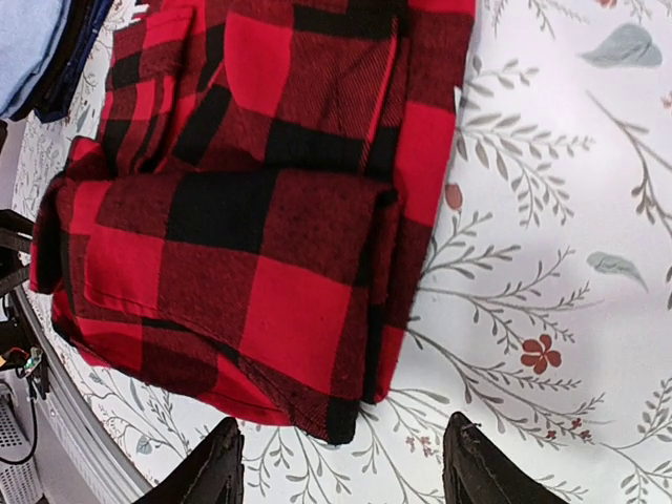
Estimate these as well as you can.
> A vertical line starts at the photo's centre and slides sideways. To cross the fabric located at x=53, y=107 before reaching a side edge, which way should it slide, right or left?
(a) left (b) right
a
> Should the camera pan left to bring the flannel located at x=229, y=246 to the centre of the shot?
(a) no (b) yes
b
